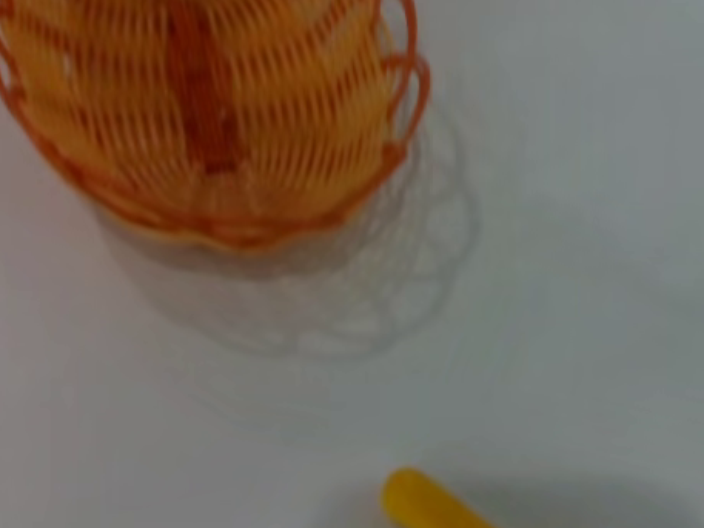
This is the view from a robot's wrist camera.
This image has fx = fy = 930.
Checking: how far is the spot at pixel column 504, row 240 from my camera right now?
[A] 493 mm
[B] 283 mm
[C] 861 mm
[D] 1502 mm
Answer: B
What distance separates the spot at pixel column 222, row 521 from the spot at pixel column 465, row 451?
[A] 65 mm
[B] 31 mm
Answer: A
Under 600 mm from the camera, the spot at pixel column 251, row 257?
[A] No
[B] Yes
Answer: B
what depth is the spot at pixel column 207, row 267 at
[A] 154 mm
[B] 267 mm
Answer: B
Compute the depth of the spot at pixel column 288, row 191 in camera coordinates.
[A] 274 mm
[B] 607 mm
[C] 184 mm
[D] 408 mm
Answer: A
